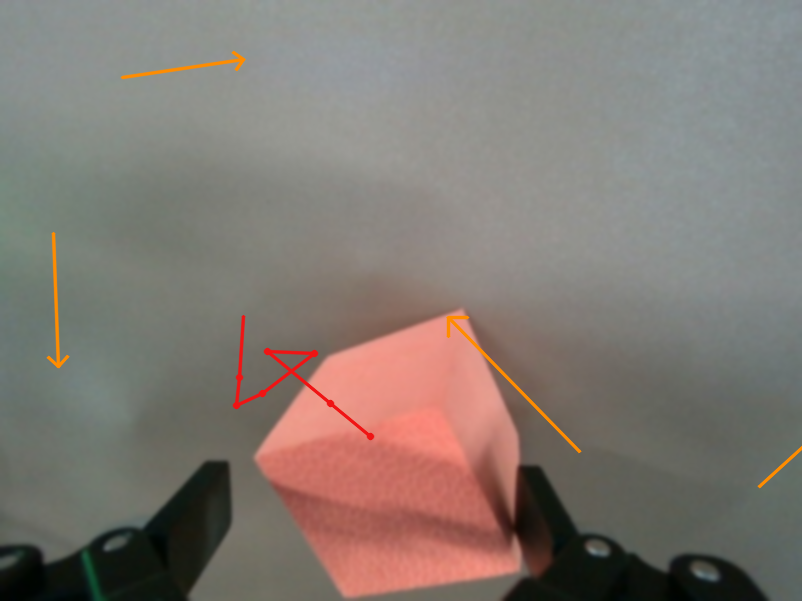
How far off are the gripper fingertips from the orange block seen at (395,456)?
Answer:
Around 4.5 centimeters
